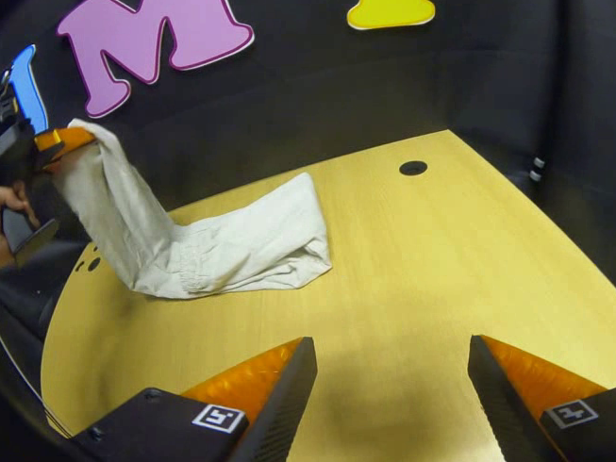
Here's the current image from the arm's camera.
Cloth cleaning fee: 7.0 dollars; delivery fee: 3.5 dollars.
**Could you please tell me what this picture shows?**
A robot gripper's camera looks over a light wooden table where another orange-tipped gripper is holding up one end of a pale cloth.

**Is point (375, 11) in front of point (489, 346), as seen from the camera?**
Nope

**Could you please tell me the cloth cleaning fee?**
7.0 dollars

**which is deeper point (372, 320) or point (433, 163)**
That would be point (433, 163).

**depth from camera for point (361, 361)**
29.9 centimetres or so.

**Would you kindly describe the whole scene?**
A light wooden tabletop with dark round holes stands in front of black draped material, with large colourful letter shapes above it. A pale piece of fabric lies partly on the table, with one end lifted by an orange-tipped gripper on the left. Two more orange-padded gripper fingers with printed square markers are in the foreground.

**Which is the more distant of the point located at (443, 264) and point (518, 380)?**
The point located at (443, 264) lies farther out.

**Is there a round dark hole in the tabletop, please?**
Yes, there is.

